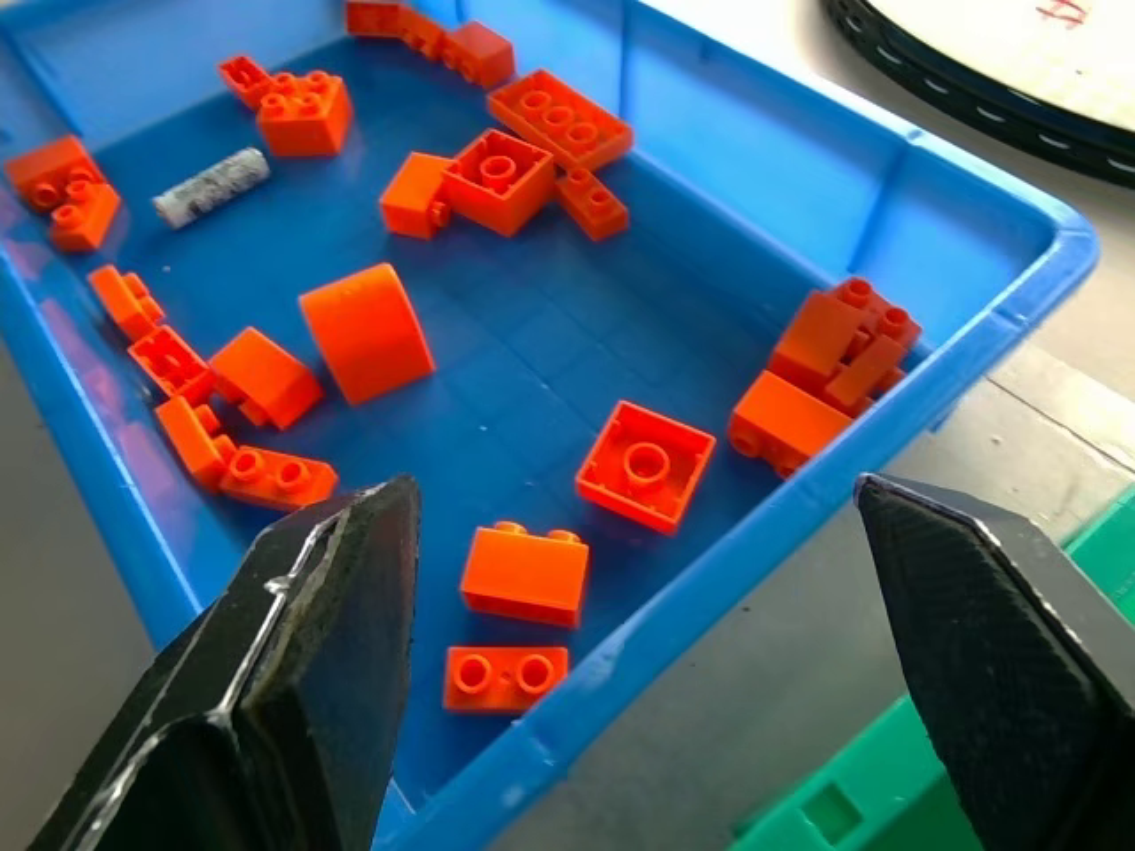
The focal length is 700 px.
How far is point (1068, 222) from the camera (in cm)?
17.9
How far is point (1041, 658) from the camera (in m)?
0.06
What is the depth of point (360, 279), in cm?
21.4
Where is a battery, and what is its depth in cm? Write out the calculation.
Position in the image: (211, 187)
Endpoints: (160, 216), (264, 159)
Span in pixels = sqrt((264 - 160)^2 + (216 - 159)^2) = 119 px
Real span: about 4.7 cm
Distance = focal length * real span / span in pixels = 700 * 4.7 / 119 = 27.6 cm
